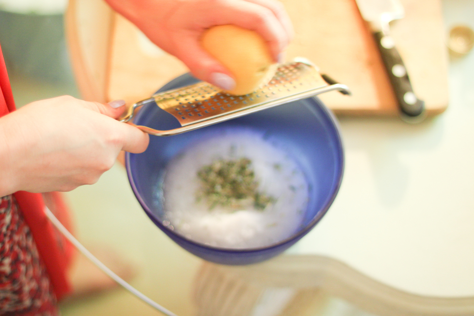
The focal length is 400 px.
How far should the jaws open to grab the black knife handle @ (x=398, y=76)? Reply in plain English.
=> The real-world width of the black knife handle @ (x=398, y=76) is close to 2.1 centimetres.
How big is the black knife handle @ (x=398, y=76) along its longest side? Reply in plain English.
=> The true length of the black knife handle @ (x=398, y=76), not its pixel size, is 10.8 centimetres.
